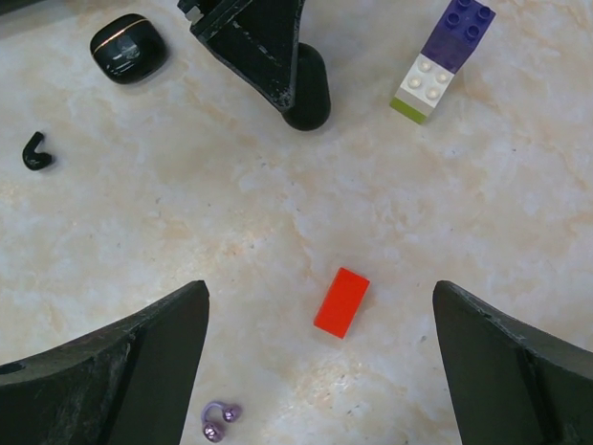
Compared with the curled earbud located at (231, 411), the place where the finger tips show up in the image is higher.
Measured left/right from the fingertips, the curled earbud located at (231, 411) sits 7.3 centimeters left.
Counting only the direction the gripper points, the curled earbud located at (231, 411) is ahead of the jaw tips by 1.9 centimeters.
